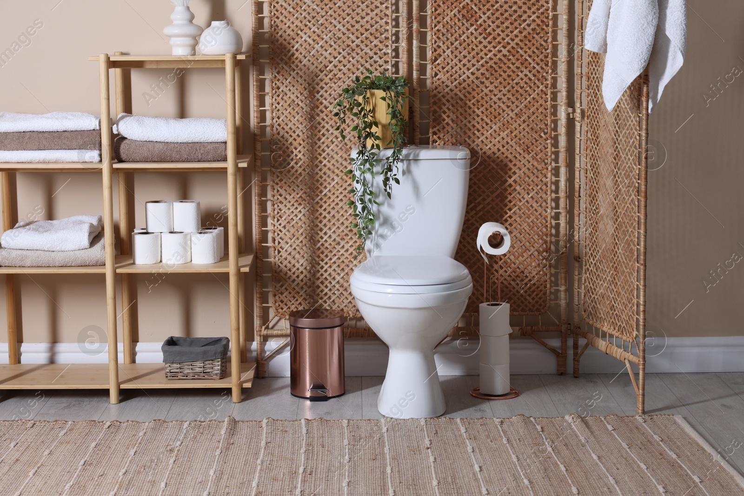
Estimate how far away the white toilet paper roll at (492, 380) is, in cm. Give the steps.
Edge pixels: (494, 365), (494, 395)
Physical size ~ 10.9 cm
Size in pixels = 395 - 365 = 30 px
Focal length ~ 670 px
Depth = focal length * physical size / size in pixels = 670 * 10.9 / 30 = 243.4 cm
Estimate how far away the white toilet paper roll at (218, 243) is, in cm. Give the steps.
Edge pixels: (204, 227), (220, 260)
Physical size ~ 13.5 cm
Size in pixels = sqrt((220 - 204)**2 + (260 - 227)**2) = 37 px
Depth = focal length * physical size / size in pixels = 670 * 13.5 / 37 = 244.5 cm
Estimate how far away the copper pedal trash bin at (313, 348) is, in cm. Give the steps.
Edge pixels: (317, 307), (317, 400)
Physical size ~ 34.0 cm
Size in pixels = 400 - 307 = 93 px
Depth = focal length * physical size / size in pixels = 670 * 34.0 / 93 = 244.9 cm
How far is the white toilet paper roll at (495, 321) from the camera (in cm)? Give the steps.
Edge pixels: (495, 302), (495, 336)
Physical size ~ 12.5 cm
Size in pixels = 336 - 302 = 34 px
Depth = focal length * physical size / size in pixels = 670 * 12.5 / 34 = 246.3 cm
